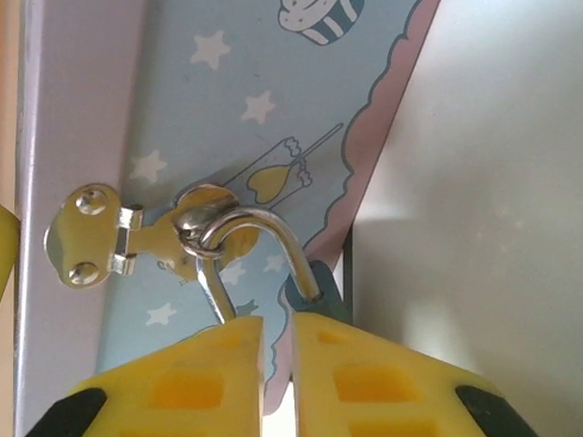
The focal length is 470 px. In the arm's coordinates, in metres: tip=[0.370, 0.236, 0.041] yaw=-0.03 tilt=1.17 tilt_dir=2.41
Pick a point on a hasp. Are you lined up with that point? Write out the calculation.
Hasp: at (99, 234)
Going straight down, the gripper lands at: (391, 325)
Error right in the picture ≈ -0.010 m
Error up in the picture ≈ 0.021 m
Picture right, in the arm's axes = (cos(yaw), sin(yaw)) = (cos(-0.03), sin(-0.03)) = (1.000, -0.030)
Picture up, in the arm's axes = (-sin(yaw), cos(yaw)) = (0.030, 1.000)
Move = error right × picture right + error up × picture up = -0.010 × (1.000, -0.030) + 0.021 × (0.030, 1.000) = (-0.009, 0.021) m
New position = tip + move = (0.370, 0.236) + (-0.009, 0.021) = (0.361, 0.257) m
Length of the move = √((-0.009)² + 0.021²) = 0.023 m
Lined up (within 0.02 m)? 0.023 ≥ 0.02, so no
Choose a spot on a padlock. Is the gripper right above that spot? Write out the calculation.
Padlock: at (250, 217)
Going straight down, the gripper lands at: (391, 325)
Error right in the picture ≈ -0.001 m
Error up in the picture ≈ 0.024 m
Picture right, in the arm's axes = (cos(yaw), sin(yaw)) = (cos(-0.03), sin(-0.03)) = (1.000, -0.030)
Picture up, in the arm's axes = (-sin(yaw), cos(yaw)) = (0.030, 1.000)
Move = error right × picture right + error up × picture up = -0.001 × (1.000, -0.030) + 0.024 × (0.030, 1.000) = (0.000, 0.024) m
New position = tip + move = (0.370, 0.236) + (0.000, 0.024) = (0.370, 0.260) m
Length of the move = √(0.000² + 0.024²) = 0.024 m
Lined up (within 0.02 m)? 0.024 ≥ 0.02, so no
